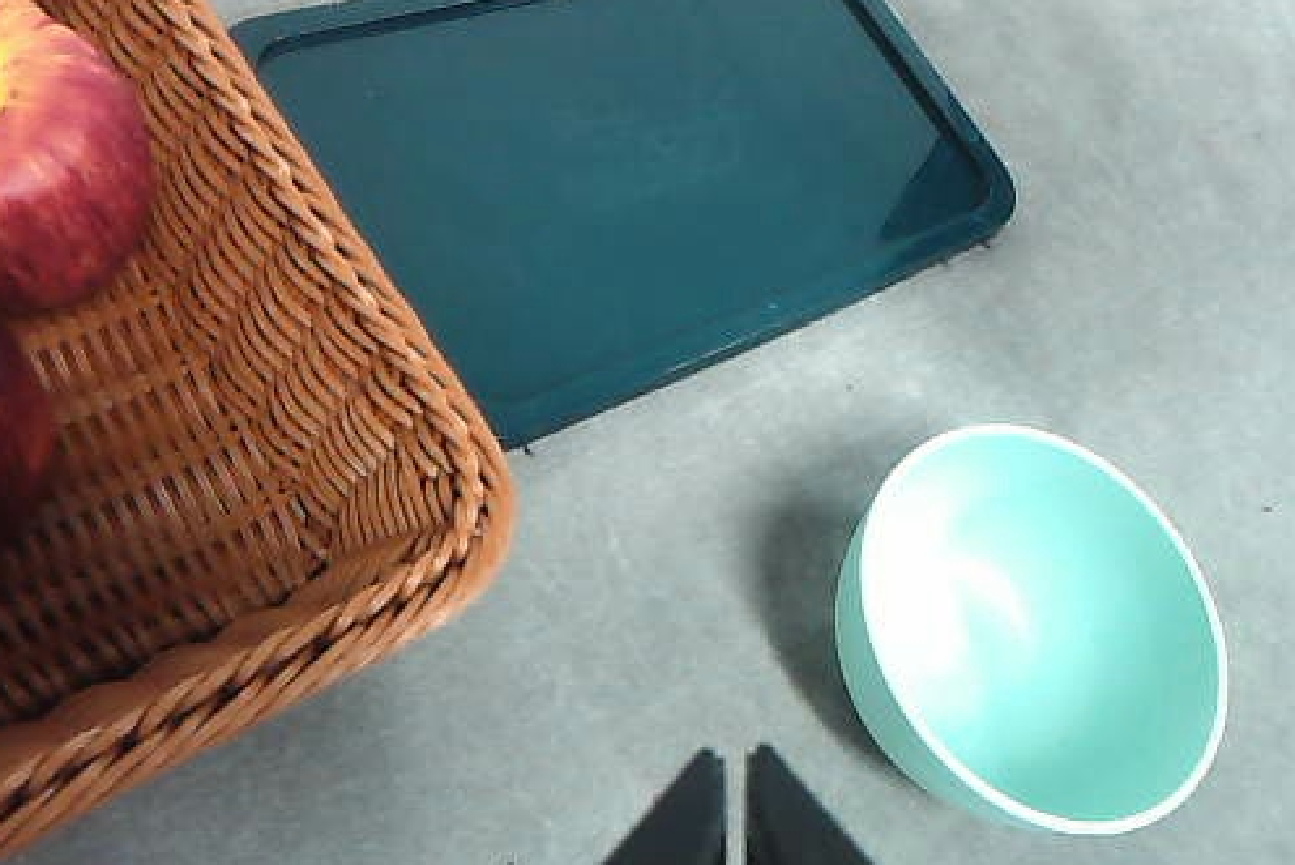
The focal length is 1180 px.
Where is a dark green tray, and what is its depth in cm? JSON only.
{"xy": [627, 163], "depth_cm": 41.6}
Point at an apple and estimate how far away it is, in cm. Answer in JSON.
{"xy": [19, 171], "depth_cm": 25.9}
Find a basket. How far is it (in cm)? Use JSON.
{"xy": [285, 497], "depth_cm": 31.6}
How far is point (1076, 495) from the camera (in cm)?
38.4
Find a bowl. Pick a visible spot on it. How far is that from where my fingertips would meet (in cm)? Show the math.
Where the fingertips would meet: at (747, 783), depth: about 12.3 cm
Bowl: at (1027, 628), depth: about 40.4 cm
Ahead = object depth - fingertip depth = 40.4 - 12.3 = 28.1 cm
Right of the fingertips: about 9.8 cm
Down from the fingertips: about 1.5 cm
Straight-line distance = sqrt(ahead^2 + right^2 + down^2) = sqrt(28.1^2 + 9.8^2 + 1.5^2) = 29.8 cm
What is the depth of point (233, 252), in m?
0.31
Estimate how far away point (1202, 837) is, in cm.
39.2
